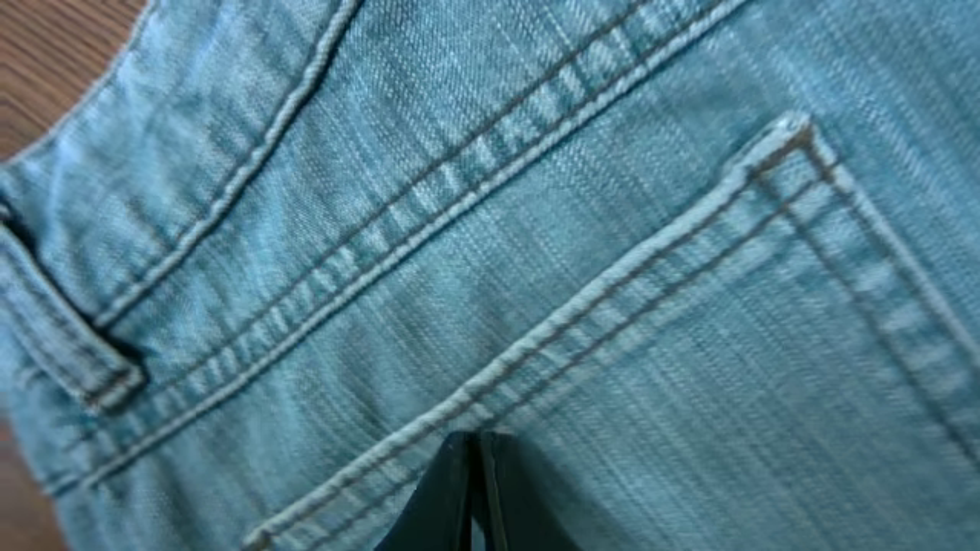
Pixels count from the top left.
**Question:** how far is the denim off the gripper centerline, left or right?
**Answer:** Right by 1.8 cm

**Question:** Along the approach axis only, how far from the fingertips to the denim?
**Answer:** 1.7 cm

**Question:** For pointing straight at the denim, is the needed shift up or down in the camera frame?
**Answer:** Up

